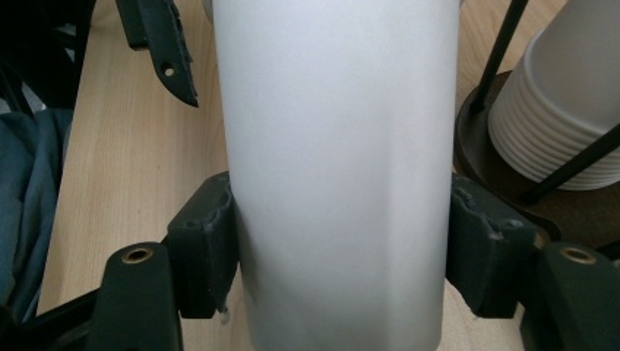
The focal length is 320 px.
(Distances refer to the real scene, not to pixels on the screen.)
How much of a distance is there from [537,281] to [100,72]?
33.9 cm

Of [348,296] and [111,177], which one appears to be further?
[111,177]

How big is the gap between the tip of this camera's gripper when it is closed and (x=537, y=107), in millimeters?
108

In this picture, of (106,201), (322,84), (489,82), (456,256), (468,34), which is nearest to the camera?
(322,84)

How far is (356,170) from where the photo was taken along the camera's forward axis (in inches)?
2.53

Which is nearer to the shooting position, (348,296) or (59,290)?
(348,296)

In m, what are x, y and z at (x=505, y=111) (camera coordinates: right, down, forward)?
(0.106, -0.034, 0.170)

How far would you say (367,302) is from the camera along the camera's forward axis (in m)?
0.07

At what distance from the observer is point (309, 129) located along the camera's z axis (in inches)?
2.48

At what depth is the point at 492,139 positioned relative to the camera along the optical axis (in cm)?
18.6

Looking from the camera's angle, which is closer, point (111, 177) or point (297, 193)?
point (297, 193)

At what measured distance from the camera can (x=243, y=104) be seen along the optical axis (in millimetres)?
69

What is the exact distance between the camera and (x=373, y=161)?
0.210 ft

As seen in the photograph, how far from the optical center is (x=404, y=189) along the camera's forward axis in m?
0.07

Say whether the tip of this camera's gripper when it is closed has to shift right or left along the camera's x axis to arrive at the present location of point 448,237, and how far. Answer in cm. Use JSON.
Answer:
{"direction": "right", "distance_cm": 2.8}

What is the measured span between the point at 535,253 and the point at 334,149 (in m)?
0.05

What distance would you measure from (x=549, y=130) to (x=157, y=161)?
236 millimetres

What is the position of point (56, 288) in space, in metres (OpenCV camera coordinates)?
(-0.157, 0.071, 0.196)

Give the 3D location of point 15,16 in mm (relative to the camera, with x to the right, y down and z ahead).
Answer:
(-285, -154, 308)

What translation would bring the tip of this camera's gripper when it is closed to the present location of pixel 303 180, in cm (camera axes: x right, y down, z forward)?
(-1.0, -0.5, -4.6)

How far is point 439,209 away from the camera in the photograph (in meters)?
0.07

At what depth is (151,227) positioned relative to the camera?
0.21m

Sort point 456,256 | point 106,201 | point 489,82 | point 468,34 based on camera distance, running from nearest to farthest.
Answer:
point 456,256 → point 489,82 → point 106,201 → point 468,34

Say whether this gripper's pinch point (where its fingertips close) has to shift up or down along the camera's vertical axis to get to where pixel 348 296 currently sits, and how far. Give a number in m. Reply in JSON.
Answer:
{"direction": "down", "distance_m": 0.021}

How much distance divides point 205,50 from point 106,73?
9.2cm
